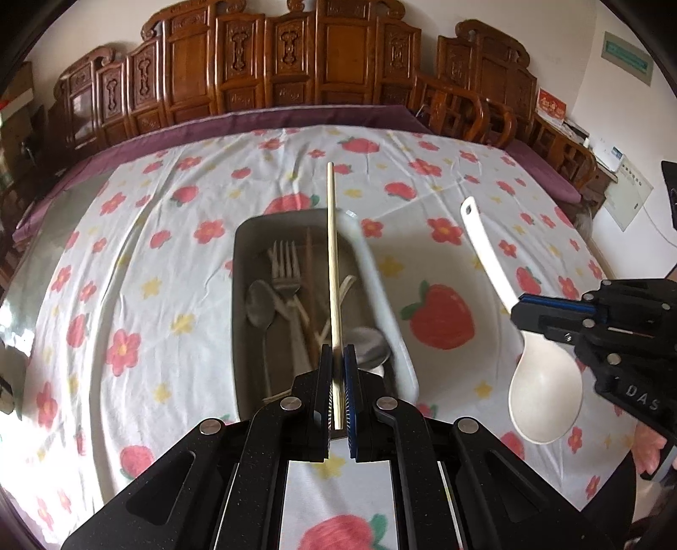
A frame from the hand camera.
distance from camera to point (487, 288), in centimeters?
The depth is 28.4 cm.
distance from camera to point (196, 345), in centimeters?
The depth is 21.9 cm.
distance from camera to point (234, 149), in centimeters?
The depth is 43.6 cm.
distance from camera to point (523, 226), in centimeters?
The depth is 37.1 cm.
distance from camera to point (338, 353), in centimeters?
The depth is 11.9 cm.
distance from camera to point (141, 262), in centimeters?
The depth is 26.9 cm.
